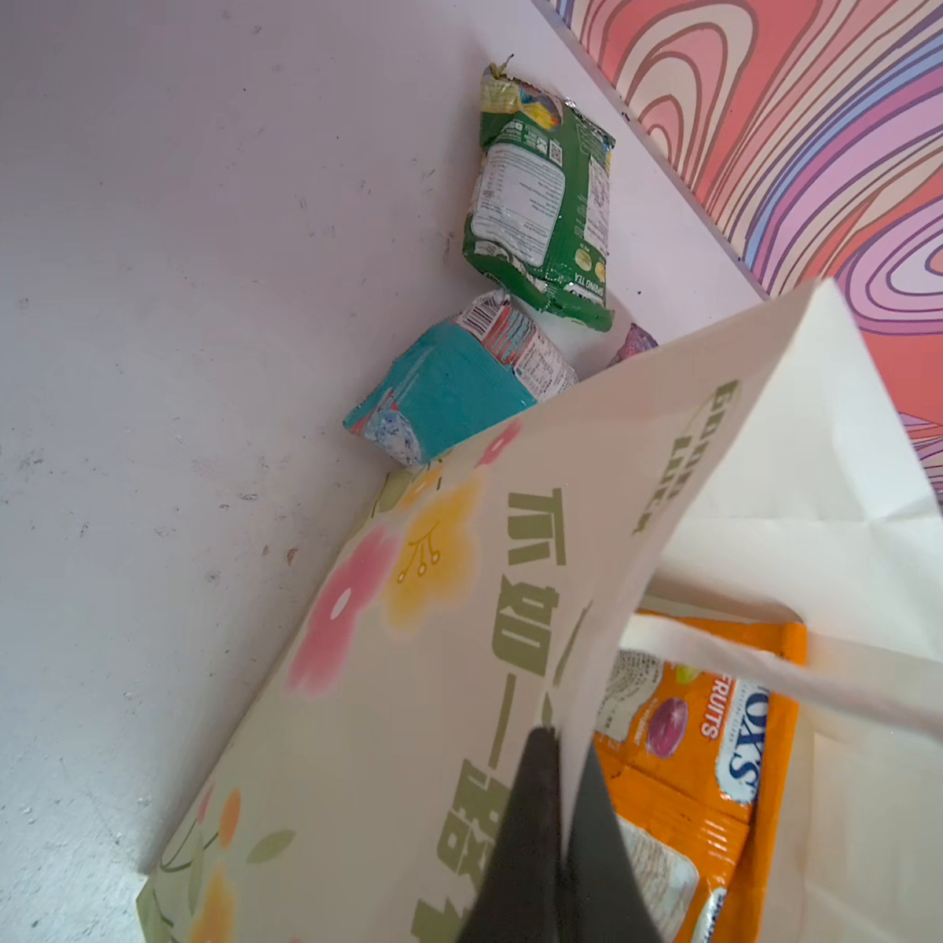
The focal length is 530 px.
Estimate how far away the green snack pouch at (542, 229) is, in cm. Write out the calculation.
Physical span ~ 13.6 cm
Edges: (534, 307), (558, 97)
Span in pixels = sqrt((558 - 534)**2 + (307 - 97)**2) = 211 px
Depth = focal length * physical span / span in pixels = 530 * 13.6 / 211 = 34.2 cm
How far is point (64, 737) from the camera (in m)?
0.22
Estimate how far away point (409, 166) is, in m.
0.33
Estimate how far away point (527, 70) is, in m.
0.39
